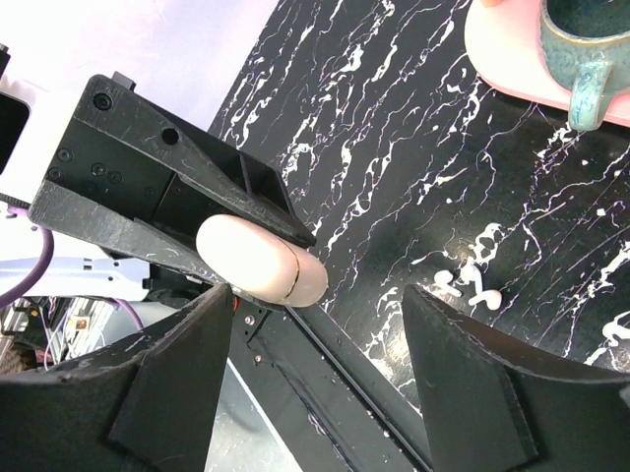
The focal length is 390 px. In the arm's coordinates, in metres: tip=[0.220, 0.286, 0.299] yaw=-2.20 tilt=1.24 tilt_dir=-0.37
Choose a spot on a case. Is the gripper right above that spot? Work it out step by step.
Case: at (258, 261)
Where the gripper would land: (314, 290)
Gap right in the image ≈ -0.009 m
Gap up in the image ≈ 0.009 m
Image right, in the arm's axes = (cos(yaw), sin(yaw)) = (cos(-2.20), sin(-2.20)) = (-0.589, -0.808)
Image up, in the arm's axes = (-sin(yaw), cos(yaw)) = (0.808, -0.589)
Move = gap right * image right + gap up * image up = -0.009 * (-0.589, -0.808) + 0.009 * (0.808, -0.589) = (0.013, 0.002) m
Goal = tip + move = (0.220, 0.286) + (0.013, 0.002) = (0.233, 0.288) m
Distance to move = sqrt(0.013^2 + 0.002^2) = 0.013 m
Lined up (within 0.02 m)? 0.013 < 0.02, so yes
